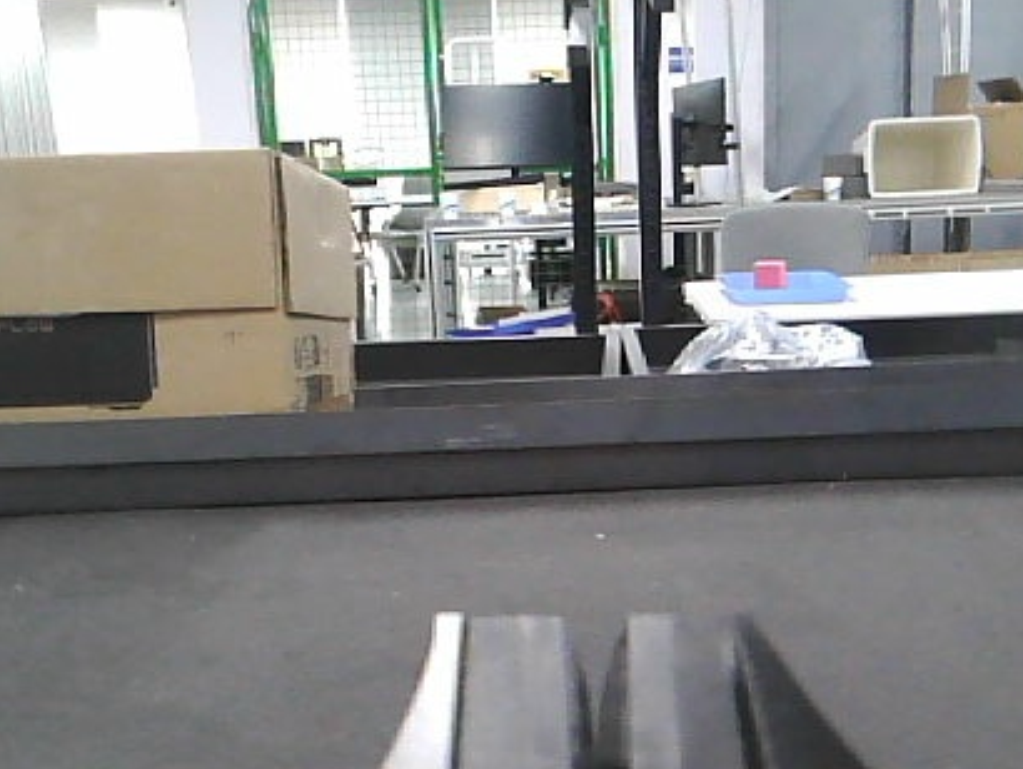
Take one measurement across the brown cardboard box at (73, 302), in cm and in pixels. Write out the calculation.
Actual size ≈ 21.6 cm
Edge pixels: (68, 159), (78, 419)
Size in pixels = √((78 - 68)² + (419 - 159)²) = 260 px
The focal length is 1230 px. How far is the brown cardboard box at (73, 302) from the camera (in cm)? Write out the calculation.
Depth = focal length · actual size / size in pixels = 1230 · 21.6 / 260 = 102.2 cm
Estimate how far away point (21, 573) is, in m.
0.885
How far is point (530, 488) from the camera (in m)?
1.026
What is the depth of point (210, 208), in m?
1.036
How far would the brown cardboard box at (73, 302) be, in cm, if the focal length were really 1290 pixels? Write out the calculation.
Depth = focal length · actual size / size in pixels = 1290 · 21.6 / 260 = 107.2 cm
